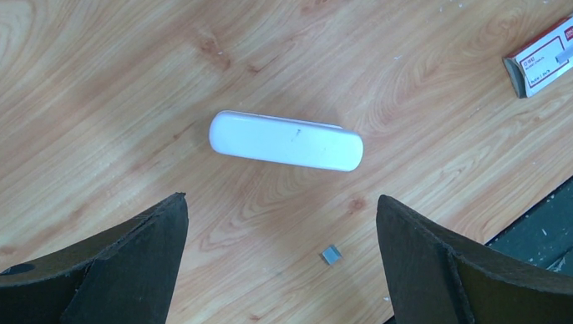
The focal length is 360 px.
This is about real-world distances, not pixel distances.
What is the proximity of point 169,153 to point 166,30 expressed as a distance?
88 millimetres

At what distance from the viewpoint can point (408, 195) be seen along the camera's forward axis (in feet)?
1.042

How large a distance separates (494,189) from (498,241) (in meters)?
0.053

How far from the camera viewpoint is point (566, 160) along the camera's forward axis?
345 mm

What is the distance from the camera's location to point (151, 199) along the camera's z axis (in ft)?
0.902

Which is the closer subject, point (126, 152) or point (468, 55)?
point (126, 152)

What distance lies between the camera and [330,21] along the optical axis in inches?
10.84

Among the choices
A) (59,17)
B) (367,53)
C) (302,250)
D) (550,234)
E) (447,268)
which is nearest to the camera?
(447,268)

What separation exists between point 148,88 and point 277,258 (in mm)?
169

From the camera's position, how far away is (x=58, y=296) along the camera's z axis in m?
0.063

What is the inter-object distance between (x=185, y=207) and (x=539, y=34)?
335 mm

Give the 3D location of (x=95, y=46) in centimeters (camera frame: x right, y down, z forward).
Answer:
(-13.2, -8.0, 24.7)

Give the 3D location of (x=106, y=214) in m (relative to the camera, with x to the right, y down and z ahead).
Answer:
(-0.136, 0.039, 0.270)

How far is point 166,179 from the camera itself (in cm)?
27.4

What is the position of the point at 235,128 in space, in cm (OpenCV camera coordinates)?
(-3.4, -2.2, 23.8)

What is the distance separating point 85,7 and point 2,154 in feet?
0.386

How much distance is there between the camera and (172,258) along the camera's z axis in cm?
12.8

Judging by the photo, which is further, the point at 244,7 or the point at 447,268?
the point at 244,7

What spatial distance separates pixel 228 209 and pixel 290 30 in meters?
0.146

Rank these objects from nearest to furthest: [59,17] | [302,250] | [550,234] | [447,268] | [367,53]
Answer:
1. [447,268]
2. [59,17]
3. [367,53]
4. [302,250]
5. [550,234]

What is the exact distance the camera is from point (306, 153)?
24.2 centimetres

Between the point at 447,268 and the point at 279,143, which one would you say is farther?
the point at 279,143

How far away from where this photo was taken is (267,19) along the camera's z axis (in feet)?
0.873
